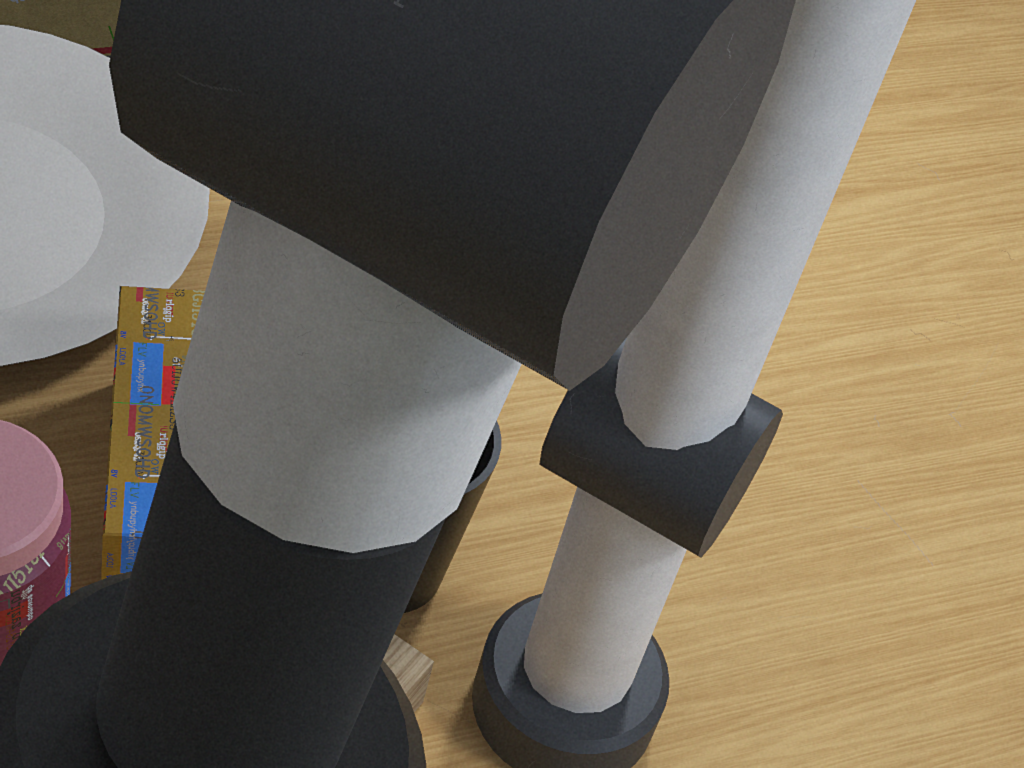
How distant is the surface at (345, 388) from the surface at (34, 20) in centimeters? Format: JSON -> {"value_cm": 223.6}
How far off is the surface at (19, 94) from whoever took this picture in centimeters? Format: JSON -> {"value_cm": 100.3}
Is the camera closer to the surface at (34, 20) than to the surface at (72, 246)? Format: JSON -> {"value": false}
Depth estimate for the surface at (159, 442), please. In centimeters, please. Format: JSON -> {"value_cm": 80.3}
